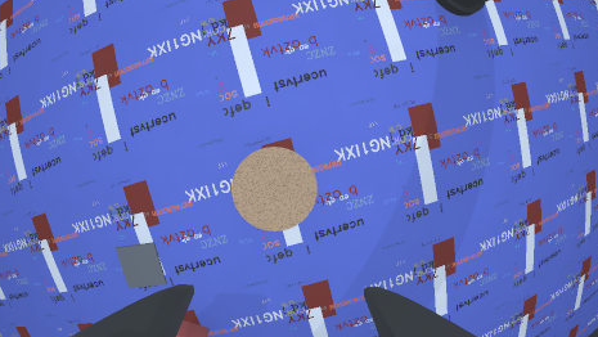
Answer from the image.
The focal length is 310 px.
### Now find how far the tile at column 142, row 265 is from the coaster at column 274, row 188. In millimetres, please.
198

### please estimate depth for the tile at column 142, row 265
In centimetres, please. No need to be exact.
34

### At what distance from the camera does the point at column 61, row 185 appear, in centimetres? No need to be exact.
33

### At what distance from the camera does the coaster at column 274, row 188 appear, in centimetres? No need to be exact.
35

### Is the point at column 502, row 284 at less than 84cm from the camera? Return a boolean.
true

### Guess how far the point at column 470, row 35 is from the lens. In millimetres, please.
349

